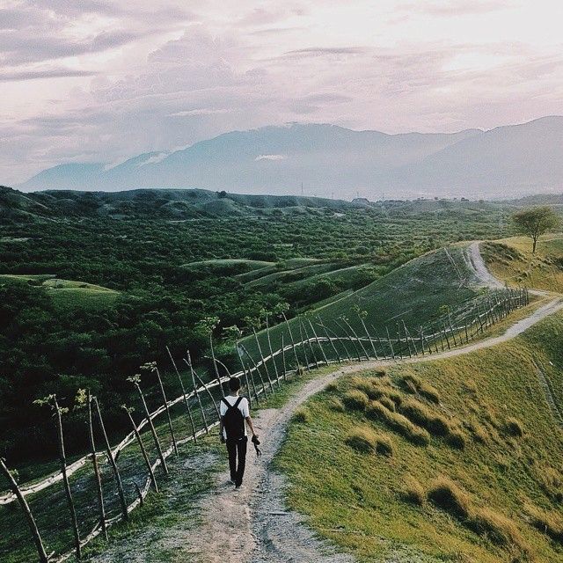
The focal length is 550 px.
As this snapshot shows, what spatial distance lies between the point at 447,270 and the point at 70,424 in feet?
132

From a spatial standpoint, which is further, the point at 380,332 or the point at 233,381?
the point at 380,332

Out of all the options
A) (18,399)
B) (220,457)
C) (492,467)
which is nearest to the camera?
(220,457)

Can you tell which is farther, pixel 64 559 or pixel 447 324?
pixel 447 324

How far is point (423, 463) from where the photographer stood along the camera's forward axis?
19.4 meters

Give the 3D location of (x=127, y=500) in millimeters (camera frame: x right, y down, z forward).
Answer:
(-4063, 5810, 14539)

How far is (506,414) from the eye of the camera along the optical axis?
26688mm

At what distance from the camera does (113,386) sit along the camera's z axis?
38.6m

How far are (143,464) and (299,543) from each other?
7.05 metres

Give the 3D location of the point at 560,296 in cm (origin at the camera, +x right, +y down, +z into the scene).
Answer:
(2570, 134, 5053)

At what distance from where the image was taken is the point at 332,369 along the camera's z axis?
1118 inches

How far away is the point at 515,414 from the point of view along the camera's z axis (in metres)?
27.1

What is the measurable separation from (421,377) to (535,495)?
24.7 feet

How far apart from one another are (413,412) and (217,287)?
54181mm

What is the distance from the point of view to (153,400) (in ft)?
114

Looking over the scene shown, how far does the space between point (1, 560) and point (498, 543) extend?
13073 mm

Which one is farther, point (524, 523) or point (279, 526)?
point (524, 523)

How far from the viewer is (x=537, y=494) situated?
69.2 feet

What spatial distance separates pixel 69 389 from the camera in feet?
119

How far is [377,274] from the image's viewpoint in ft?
219

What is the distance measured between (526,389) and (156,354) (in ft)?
87.9

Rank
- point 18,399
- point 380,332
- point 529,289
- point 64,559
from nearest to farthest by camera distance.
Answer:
point 64,559 → point 18,399 → point 380,332 → point 529,289

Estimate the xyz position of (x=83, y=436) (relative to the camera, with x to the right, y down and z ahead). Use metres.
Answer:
(-11.12, 8.71, 30.80)
